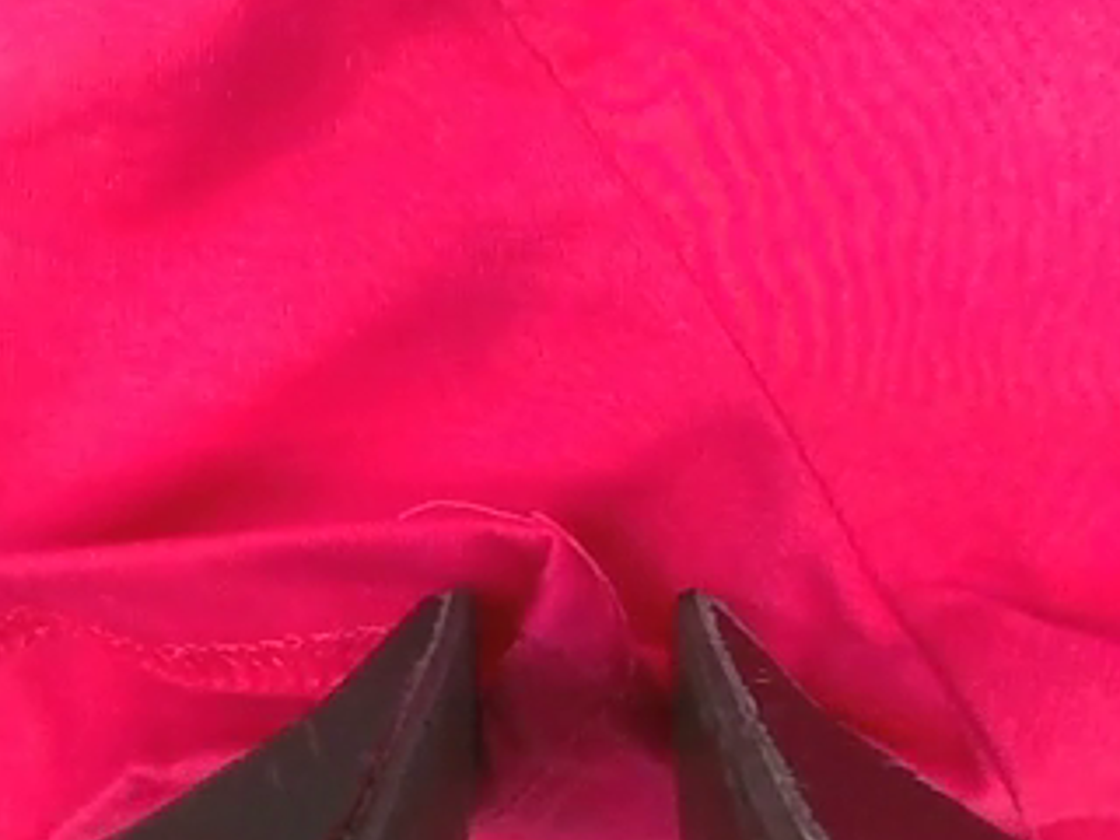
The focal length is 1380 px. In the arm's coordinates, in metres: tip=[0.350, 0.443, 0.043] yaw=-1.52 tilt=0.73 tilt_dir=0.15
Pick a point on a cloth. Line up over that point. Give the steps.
Cloth: at (152, 141)
Spot straight below the gripper: (569, 624)
Error right in the picture ~ -0.045 m
Error up in the picture ~ 0.052 m
Picture right, in the arm's axes = (cos(yaw), sin(yaw)) = (cos(-1.52), sin(-1.52)) = (0.051, -0.999)
Picture up, in the arm's axes = (-sin(yaw), cos(yaw)) = (0.999, 0.051)
Move = error right * picture right + error up * picture up = -0.045 * (0.051, -0.999) + 0.052 * (0.999, 0.051) = (0.050, 0.048) m
Goal = tip + move = (0.350, 0.443) + (0.050, 0.048) = (0.400, 0.491) m
Distance to move = sqrt(0.050**2 + 0.048**2) = 0.069 m
Lined up before moving (within 0.02 m)? 0.069 >= 0.02, so no
